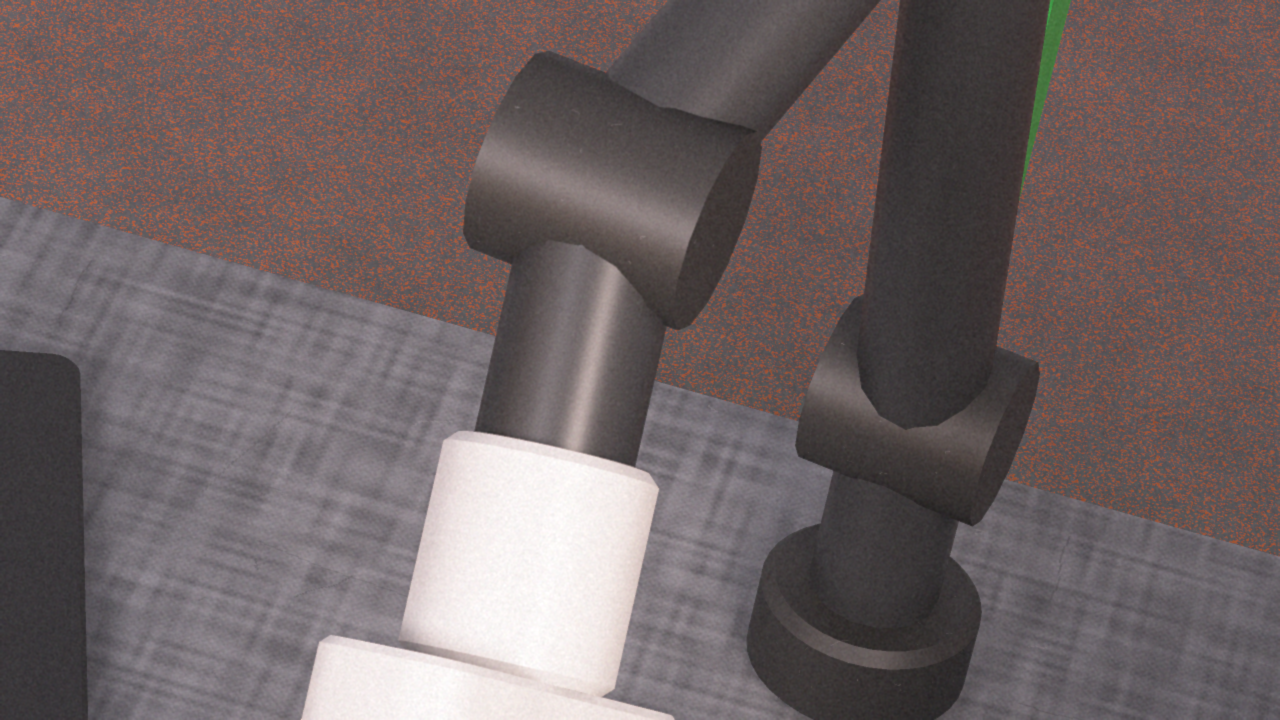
- Relative to the point at (874, 434), how far back does the point at (806, 380) sit?
a) 173 cm
b) 116 cm
c) 77 cm
d) 52 cm
- a
- Give me the range from the camera to the point at (652, 582).
a) 407 cm
b) 185 cm
c) 895 cm
d) 1969 cm
- b
- How far is the point at (688, 462) from me, looking through this camera?
a) 690 cm
b) 190 cm
c) 1314 cm
d) 362 cm
- b
- Distance from the point at (261, 339) to the point at (347, 530)?
a) 47 cm
b) 22 cm
c) 10 cm
- c
- From this vantage point, how far off is the point at (347, 530)?
a) 184 cm
b) 109 cm
c) 529 cm
d) 313 cm
- a
- What's the camera's distance to the point at (51, 698)?
a) 174 cm
b) 84 cm
- a
- How far from the camera would you say the point at (261, 339) is?
a) 279 cm
b) 192 cm
- b
- distance from the point at (874, 434) to the point at (51, 698)?
a) 76 cm
b) 45 cm
c) 27 cm
- c
